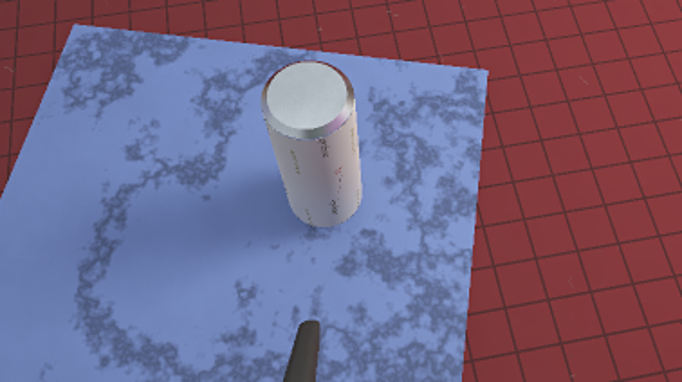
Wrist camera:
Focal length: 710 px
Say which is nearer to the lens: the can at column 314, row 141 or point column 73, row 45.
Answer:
The can at column 314, row 141
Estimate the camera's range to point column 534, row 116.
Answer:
54.0 cm
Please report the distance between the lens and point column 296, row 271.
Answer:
49.5 cm
